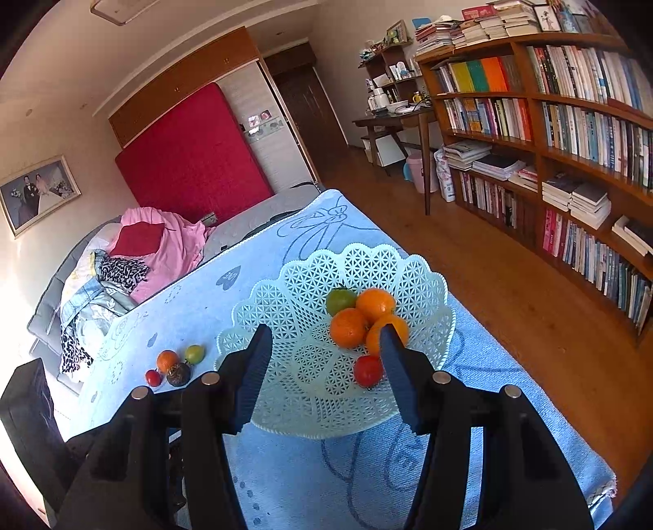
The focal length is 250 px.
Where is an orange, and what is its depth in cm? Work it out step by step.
Location: (347, 328)
Edge pixels: (330, 327), (366, 329)
Size in the image = √((366 - 330)² + (329 - 327)²) = 36 px
Physical size ≈ 3.4 cm
Distance from the camera = focal length × physical size / size in the image = 250 × 3.4 / 36 = 23.6 cm
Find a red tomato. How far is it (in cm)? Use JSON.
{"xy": [368, 369], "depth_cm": 18.9}
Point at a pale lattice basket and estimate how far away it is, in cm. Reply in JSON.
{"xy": [311, 396], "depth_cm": 20.5}
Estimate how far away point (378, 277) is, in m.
0.275
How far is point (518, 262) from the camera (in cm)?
101.1
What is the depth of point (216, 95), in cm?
227.5
